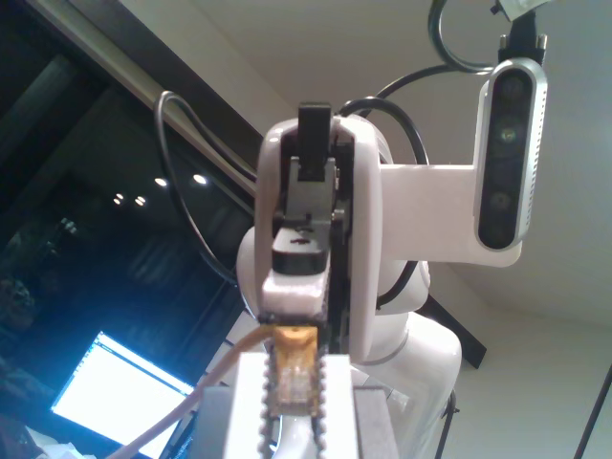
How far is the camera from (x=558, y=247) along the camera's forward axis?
2.777 m

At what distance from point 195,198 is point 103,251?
1.921 ft

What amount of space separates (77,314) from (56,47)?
1.402m

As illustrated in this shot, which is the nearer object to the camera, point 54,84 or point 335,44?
point 335,44

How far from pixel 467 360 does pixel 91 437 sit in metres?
2.303

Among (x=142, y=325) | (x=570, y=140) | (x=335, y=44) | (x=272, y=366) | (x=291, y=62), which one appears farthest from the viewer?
(x=142, y=325)

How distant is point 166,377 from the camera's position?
2181mm

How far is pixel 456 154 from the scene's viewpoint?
2574 mm

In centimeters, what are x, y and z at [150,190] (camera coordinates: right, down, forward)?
(-88.1, -24.3, 329.2)

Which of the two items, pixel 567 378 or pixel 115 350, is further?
pixel 567 378

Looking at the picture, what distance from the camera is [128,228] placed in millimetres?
3243

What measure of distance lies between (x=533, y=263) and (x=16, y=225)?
2.643 meters

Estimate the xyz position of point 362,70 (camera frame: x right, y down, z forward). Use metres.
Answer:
(0.231, -0.679, 2.431)

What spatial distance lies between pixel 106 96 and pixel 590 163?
94.92 inches

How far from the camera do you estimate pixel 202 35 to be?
2723 mm

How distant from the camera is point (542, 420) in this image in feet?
10.075

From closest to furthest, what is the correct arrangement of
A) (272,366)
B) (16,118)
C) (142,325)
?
1. (272,366)
2. (16,118)
3. (142,325)

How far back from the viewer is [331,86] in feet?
8.662

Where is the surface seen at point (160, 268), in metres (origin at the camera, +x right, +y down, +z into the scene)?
(-0.834, 0.195, 3.318)

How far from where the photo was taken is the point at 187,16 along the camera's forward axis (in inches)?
105.70

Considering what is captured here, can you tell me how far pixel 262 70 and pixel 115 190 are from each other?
107.1 cm

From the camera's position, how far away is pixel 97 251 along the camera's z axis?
3166 mm
